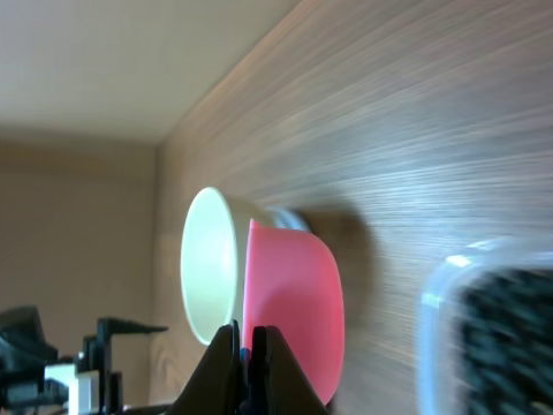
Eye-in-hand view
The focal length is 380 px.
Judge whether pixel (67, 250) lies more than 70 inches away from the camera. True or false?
false
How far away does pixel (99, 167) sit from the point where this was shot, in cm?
It's about 103.7 centimeters away.
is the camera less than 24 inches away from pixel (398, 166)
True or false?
true
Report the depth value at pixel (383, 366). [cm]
About 31.6 centimeters from the camera.
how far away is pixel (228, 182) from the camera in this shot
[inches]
24.4 inches or so.
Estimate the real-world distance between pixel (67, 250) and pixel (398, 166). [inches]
I'd say 38.2 inches.
